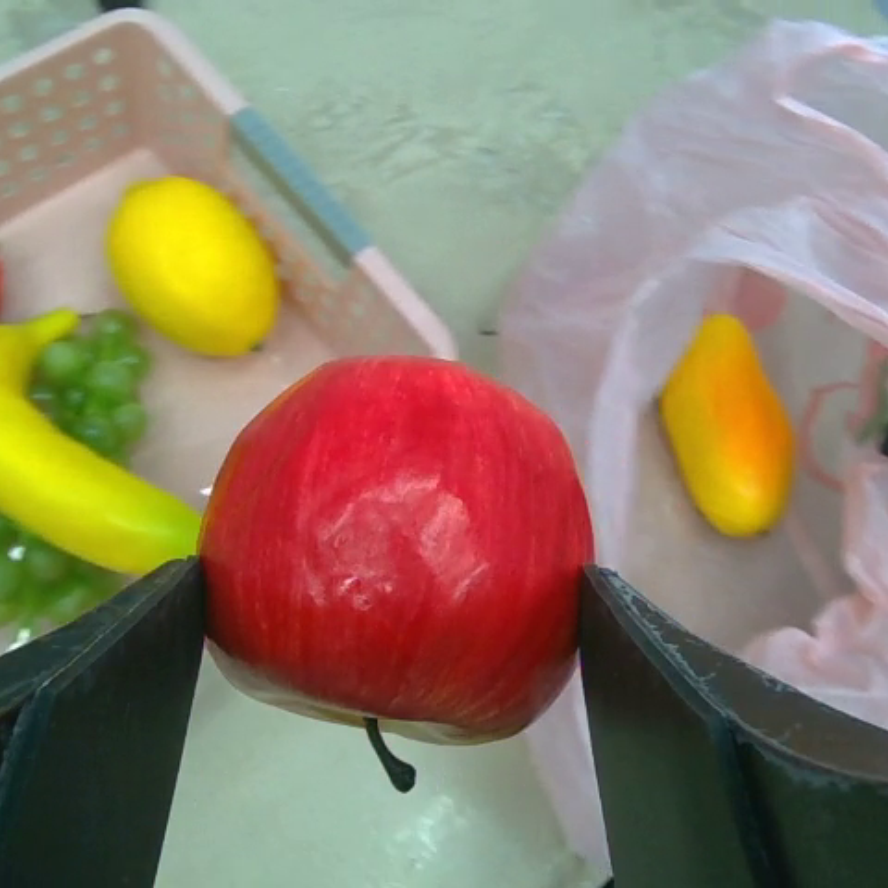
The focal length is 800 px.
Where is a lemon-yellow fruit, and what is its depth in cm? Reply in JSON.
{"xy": [189, 263], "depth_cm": 33.3}
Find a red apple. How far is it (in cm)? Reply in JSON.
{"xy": [396, 537], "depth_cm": 12.2}
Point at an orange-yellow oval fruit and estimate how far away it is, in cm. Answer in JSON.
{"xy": [729, 426], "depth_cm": 40.5}
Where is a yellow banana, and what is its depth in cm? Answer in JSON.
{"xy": [36, 454], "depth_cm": 27.0}
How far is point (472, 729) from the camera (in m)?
0.130
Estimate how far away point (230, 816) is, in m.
0.339
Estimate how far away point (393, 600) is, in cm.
12.0
